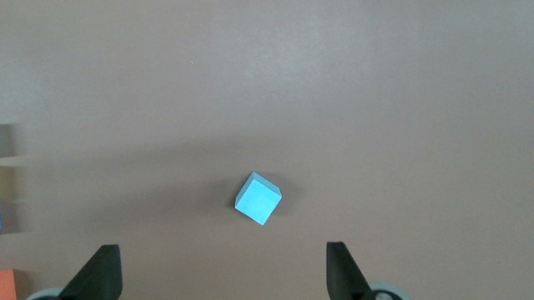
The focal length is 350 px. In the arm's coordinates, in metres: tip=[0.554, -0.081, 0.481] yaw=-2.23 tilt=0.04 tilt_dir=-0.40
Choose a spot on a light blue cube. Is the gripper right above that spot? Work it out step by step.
Light blue cube: pixel (258, 197)
Spot straight below the gripper: (242, 133)
Error right in the image ≈ 0.026 m
Error up in the image ≈ -0.106 m
Image right, in the arm's axes = (cos(yaw), sin(yaw)) = (cos(-2.23), sin(-2.23)) = (-0.612, -0.790)
Image up, in the arm's axes = (-sin(yaw), cos(yaw)) = (0.790, -0.612)
Move = error right · image right + error up · image up = 0.026 · (-0.612, -0.790) + (-0.106) · (0.790, -0.612) = (-0.100, 0.044) m
Goal = tip + move = (0.554, -0.081) + (-0.100, 0.044) = (0.454, -0.037) m
Distance to move = √((-0.100)² + 0.044²) = 0.109 m
Lined up (within 0.02 m)? 0.109 ≥ 0.02, so no
